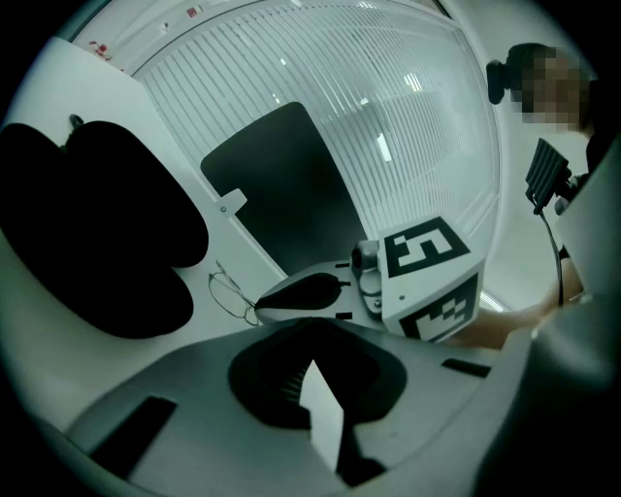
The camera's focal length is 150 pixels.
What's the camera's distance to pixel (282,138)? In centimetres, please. 23.1 cm
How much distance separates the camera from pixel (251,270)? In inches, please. 9.7 in
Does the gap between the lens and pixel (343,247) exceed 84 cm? no
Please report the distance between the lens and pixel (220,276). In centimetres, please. 16.2 cm
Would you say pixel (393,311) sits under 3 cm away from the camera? no
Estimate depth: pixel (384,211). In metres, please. 0.413 m
